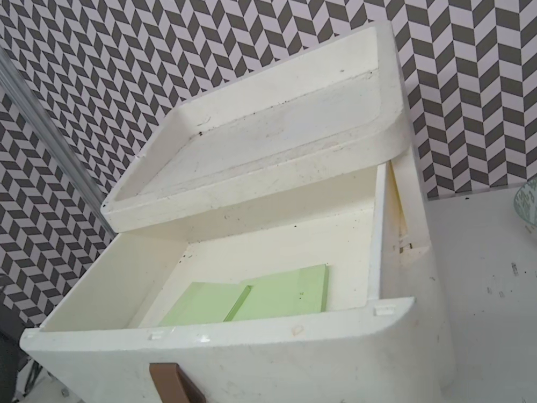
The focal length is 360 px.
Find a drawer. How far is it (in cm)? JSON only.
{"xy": [354, 367], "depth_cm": 15.7}
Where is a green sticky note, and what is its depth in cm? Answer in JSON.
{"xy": [289, 293], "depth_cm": 26.9}
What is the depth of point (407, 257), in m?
0.271
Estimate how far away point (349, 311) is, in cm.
15.5
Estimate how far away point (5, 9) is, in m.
0.649
